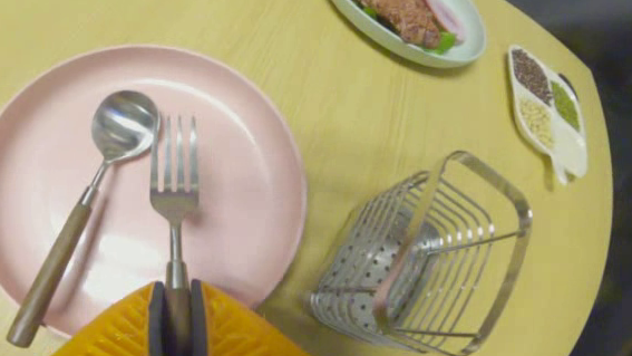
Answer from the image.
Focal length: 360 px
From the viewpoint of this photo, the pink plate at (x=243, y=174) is 0.23 m away.
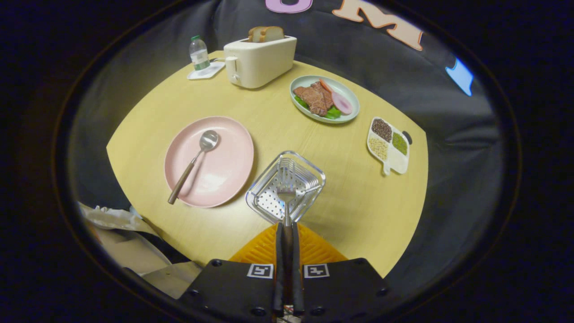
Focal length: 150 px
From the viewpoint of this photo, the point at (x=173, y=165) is 0.25 m away.
